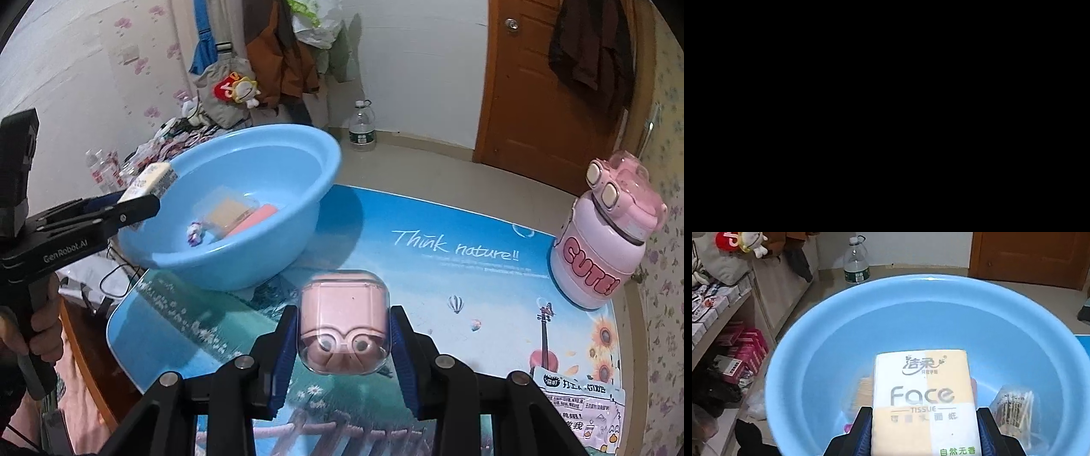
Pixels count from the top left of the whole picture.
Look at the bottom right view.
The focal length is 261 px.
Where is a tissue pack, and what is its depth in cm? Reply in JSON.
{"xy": [926, 416], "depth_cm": 11.1}
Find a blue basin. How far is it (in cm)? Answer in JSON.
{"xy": [1074, 357], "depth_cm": 19.2}
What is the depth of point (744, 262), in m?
0.724
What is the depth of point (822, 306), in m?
0.237
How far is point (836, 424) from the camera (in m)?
0.225
